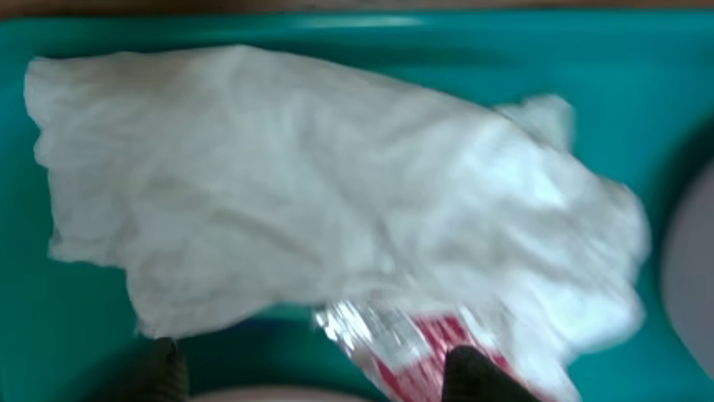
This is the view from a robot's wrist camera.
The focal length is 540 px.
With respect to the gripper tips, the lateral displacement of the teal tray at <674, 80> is 11.7cm right.
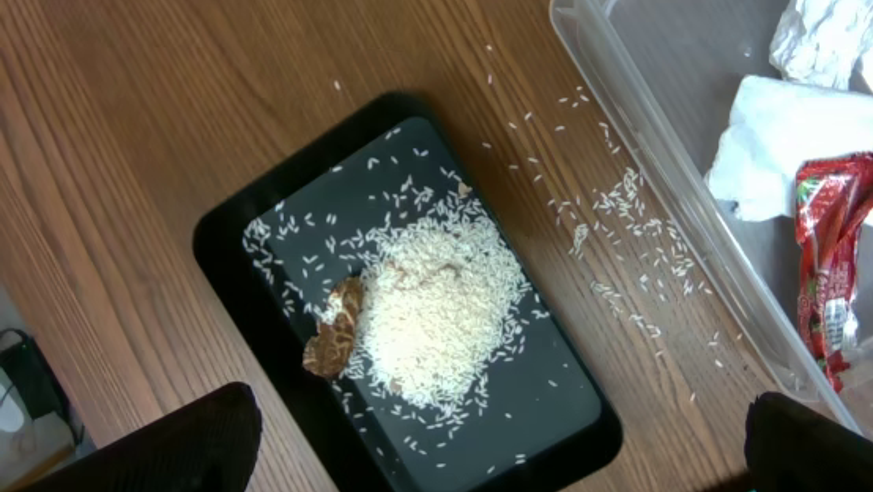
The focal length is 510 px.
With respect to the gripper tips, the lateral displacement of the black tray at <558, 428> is 3.7cm right.
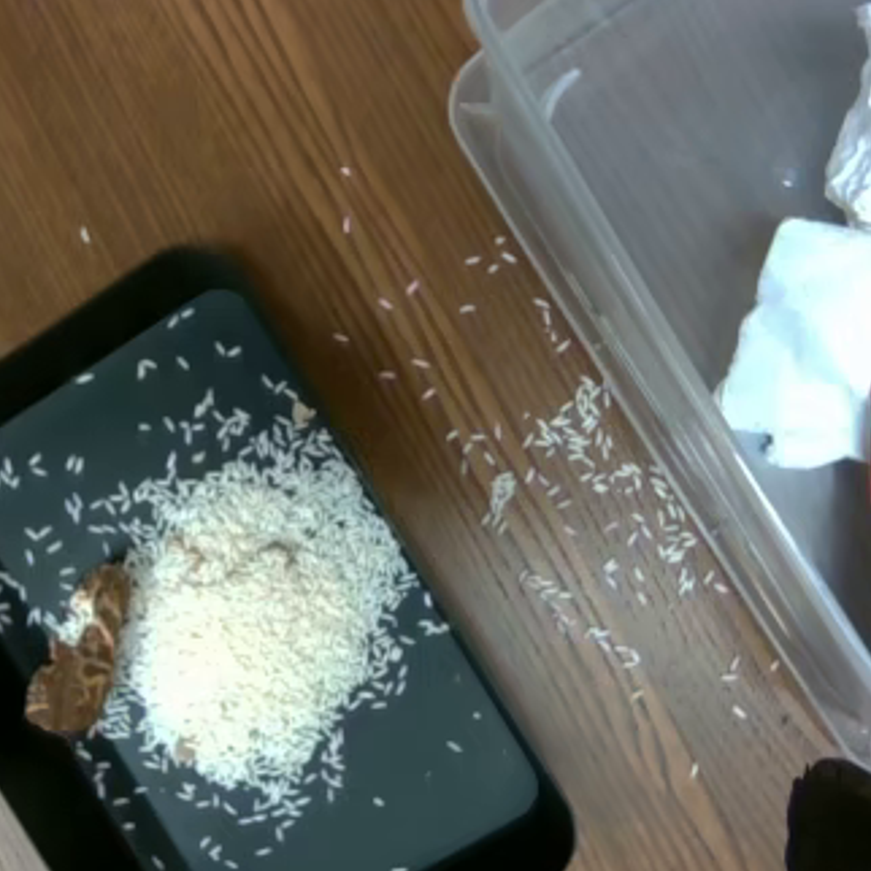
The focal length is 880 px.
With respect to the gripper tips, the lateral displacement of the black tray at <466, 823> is 3.7cm right.
